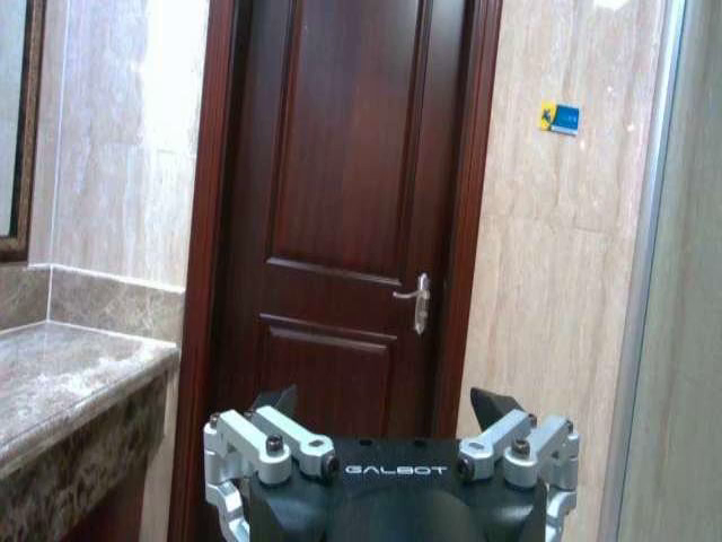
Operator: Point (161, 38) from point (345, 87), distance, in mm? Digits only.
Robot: 531
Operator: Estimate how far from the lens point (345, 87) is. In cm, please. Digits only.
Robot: 115.8
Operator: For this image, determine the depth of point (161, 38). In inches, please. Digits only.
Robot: 40.3
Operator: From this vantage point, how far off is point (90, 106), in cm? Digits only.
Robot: 101.3
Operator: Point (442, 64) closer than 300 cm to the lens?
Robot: Yes.
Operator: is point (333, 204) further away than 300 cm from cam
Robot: No.
